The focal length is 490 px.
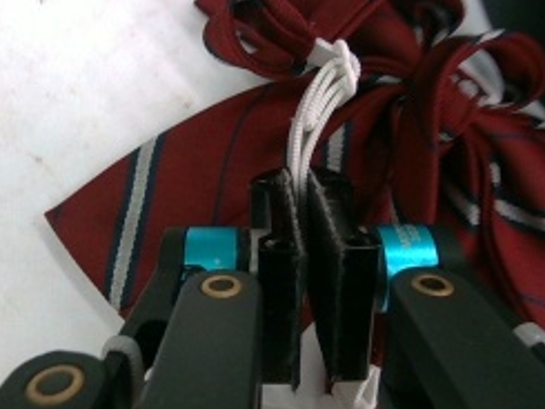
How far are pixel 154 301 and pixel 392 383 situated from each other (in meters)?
0.04

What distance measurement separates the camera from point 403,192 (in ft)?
0.37

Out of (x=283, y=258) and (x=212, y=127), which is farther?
(x=212, y=127)

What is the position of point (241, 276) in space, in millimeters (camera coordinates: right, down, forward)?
(-5, 11, 73)

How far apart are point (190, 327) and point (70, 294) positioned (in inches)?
2.84

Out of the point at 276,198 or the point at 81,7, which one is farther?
the point at 81,7

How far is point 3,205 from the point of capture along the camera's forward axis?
121 mm

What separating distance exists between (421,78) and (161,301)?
7.6 cm

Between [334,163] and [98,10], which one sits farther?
[98,10]

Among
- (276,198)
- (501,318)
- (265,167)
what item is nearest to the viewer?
(501,318)

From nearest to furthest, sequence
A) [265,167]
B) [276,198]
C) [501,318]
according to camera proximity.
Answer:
[501,318]
[276,198]
[265,167]

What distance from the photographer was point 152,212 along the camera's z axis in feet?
0.39

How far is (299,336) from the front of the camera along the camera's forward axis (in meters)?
0.08

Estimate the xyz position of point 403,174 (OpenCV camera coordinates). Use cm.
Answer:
(3.0, -0.7, 11.4)

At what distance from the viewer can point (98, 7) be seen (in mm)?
128

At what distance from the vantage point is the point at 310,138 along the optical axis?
0.310ft

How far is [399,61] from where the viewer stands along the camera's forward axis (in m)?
0.12

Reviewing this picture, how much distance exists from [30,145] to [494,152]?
0.377 feet

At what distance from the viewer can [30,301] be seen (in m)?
0.12

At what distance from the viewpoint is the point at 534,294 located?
0.368ft

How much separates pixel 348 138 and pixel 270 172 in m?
0.02

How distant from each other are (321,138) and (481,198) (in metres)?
0.04

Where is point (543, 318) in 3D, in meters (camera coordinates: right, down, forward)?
(0.061, 0.026, 0.113)
